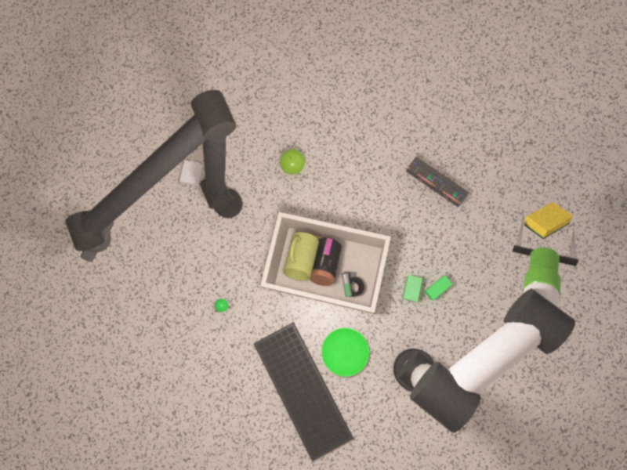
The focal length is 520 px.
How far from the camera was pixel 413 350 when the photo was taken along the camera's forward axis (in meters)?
1.427

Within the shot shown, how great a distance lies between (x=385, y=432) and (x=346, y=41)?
1169 mm

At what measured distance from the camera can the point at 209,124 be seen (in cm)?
96.1

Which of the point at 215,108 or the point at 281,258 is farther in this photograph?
the point at 281,258

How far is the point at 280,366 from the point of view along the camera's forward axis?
4.794ft

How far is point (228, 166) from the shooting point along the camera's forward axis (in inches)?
62.33

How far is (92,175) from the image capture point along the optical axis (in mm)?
1607

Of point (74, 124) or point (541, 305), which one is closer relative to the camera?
point (541, 305)

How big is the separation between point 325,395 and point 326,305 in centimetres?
25.1

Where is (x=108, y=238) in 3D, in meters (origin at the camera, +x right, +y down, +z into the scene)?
(-0.508, 0.009, 1.288)

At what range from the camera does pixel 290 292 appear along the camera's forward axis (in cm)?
134.0

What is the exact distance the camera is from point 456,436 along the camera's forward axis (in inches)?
55.80

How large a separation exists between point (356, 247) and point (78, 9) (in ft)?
3.937

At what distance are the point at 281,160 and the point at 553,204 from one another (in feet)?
2.404

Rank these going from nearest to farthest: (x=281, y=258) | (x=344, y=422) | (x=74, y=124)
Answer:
(x=344, y=422) < (x=281, y=258) < (x=74, y=124)

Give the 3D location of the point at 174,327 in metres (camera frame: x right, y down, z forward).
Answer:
(-0.406, 0.269, 1.516)

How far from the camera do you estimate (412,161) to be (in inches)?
59.41
